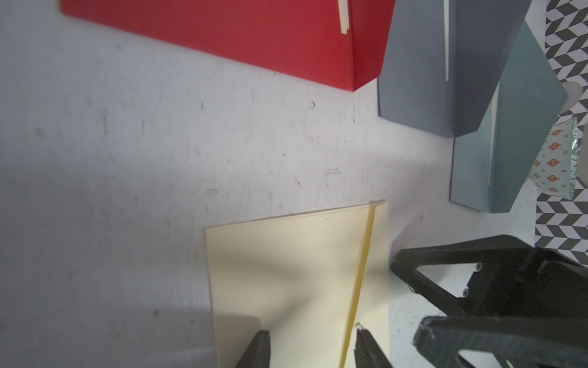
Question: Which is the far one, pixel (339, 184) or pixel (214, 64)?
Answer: pixel (339, 184)

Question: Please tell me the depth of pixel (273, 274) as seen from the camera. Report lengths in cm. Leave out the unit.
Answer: 10.0

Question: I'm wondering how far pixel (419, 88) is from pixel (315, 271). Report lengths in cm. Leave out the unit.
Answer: 15.2

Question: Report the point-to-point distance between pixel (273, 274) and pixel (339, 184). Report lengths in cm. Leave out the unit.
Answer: 5.7

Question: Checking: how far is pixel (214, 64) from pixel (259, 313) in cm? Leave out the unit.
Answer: 9.5

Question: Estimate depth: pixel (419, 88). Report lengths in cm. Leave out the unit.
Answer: 17.8

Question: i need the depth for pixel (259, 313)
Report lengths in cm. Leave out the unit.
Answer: 9.6

